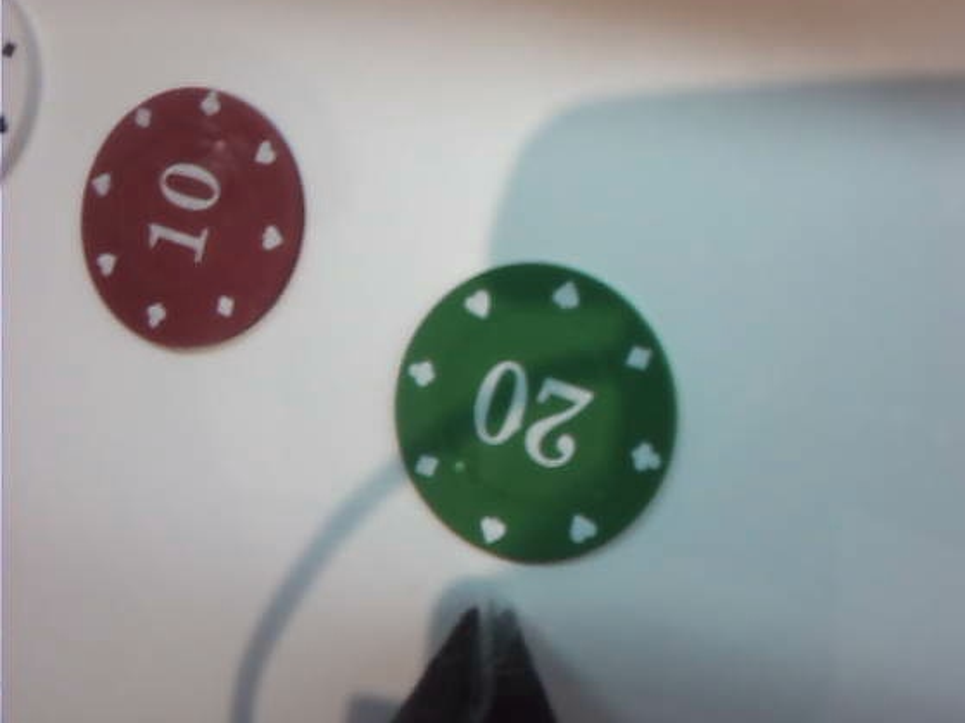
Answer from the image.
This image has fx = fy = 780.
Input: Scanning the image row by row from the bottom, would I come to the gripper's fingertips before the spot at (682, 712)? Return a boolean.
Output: false
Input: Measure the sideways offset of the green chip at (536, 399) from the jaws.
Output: right: 5 millimetres
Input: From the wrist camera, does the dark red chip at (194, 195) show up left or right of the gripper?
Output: left
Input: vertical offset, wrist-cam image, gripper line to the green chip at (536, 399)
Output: up: 17 millimetres
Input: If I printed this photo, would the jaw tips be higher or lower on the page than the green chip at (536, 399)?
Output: lower
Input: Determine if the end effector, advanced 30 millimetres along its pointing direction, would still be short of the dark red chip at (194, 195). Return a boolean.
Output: true
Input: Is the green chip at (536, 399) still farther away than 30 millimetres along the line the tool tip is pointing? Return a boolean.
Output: false
